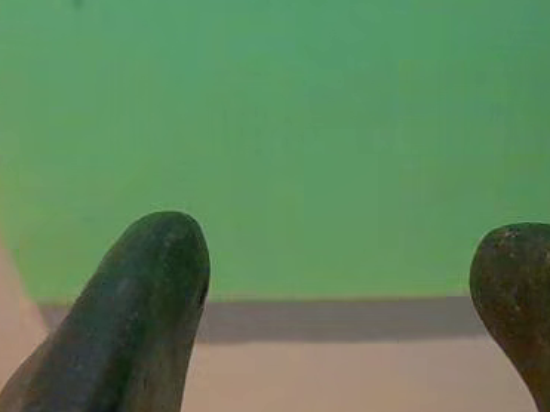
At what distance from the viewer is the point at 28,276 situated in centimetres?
46.1

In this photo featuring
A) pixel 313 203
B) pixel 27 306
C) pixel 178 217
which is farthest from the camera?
pixel 27 306

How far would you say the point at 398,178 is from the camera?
1.312 feet

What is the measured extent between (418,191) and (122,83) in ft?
0.669

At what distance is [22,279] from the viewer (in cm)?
46.4

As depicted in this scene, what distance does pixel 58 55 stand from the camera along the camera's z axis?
36.4cm

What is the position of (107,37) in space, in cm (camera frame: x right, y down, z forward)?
(-9.7, -9.8, 35.7)

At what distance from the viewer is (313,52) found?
0.356 meters

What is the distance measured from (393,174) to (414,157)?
0.70 inches

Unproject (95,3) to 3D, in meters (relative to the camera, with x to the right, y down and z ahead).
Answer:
(-0.101, -0.115, 0.347)

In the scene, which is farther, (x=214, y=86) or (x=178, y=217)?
(x=214, y=86)

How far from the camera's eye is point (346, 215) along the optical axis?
41.8cm

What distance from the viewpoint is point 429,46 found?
1.153ft

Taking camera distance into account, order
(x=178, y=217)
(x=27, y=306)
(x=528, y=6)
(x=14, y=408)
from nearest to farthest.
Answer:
(x=14, y=408)
(x=178, y=217)
(x=528, y=6)
(x=27, y=306)

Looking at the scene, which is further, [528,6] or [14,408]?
[528,6]

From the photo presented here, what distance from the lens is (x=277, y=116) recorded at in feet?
1.245

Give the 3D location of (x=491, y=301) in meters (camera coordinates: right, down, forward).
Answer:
(0.035, 0.015, 0.095)

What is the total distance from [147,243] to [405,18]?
0.297m

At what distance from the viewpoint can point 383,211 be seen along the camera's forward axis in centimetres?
41.4

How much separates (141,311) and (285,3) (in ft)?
0.985

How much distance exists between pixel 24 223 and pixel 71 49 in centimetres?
13.9

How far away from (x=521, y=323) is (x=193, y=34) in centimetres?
30.3

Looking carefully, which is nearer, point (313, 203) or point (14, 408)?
point (14, 408)
